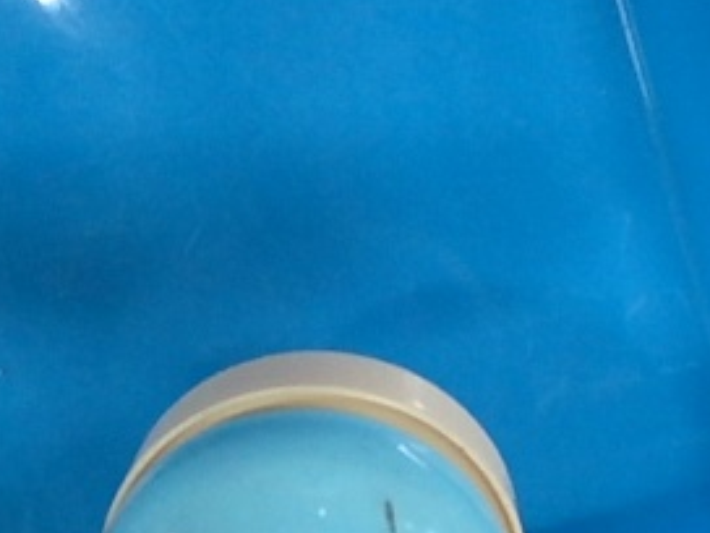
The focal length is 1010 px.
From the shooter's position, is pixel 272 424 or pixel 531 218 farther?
pixel 531 218

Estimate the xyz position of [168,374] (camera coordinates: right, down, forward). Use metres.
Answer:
(-0.036, 0.021, 0.196)

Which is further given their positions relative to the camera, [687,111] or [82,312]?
[82,312]

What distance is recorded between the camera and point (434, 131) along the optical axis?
0.178 meters

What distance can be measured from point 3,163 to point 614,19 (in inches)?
4.46

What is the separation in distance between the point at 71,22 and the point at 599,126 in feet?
0.313

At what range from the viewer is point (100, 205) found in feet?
0.618

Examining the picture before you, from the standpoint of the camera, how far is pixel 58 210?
0.190 metres

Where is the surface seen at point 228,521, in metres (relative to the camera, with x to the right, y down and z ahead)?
(-0.015, 0.030, 0.122)

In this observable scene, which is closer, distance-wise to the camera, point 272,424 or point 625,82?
point 272,424

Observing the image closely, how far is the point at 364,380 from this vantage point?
0.467 feet

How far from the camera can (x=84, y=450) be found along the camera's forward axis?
203 mm

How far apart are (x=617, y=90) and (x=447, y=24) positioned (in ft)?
0.103

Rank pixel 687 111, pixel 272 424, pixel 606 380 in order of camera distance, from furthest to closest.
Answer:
1. pixel 606 380
2. pixel 687 111
3. pixel 272 424

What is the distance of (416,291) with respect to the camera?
0.612 feet

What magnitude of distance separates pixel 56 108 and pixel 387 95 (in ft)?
0.199

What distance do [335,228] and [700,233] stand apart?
0.065 meters

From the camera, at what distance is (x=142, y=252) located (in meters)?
0.190

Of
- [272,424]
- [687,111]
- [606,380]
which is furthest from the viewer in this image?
[606,380]

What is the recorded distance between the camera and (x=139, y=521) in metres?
0.129

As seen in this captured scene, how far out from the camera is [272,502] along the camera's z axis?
123 millimetres

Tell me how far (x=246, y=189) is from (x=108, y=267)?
3.1 centimetres

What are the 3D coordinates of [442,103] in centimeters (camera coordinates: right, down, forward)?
(1.5, -2.9, 17.6)
